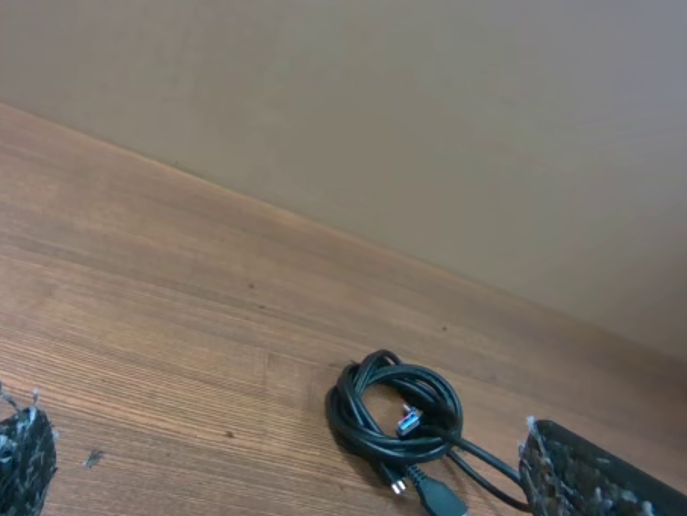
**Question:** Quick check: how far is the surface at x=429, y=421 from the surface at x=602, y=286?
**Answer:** 49.2 centimetres.

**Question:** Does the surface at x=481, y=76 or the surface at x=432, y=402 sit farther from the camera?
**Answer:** The surface at x=481, y=76.

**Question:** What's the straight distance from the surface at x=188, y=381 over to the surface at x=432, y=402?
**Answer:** 19.0 centimetres.

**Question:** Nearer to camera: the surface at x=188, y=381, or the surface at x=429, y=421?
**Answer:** The surface at x=188, y=381.

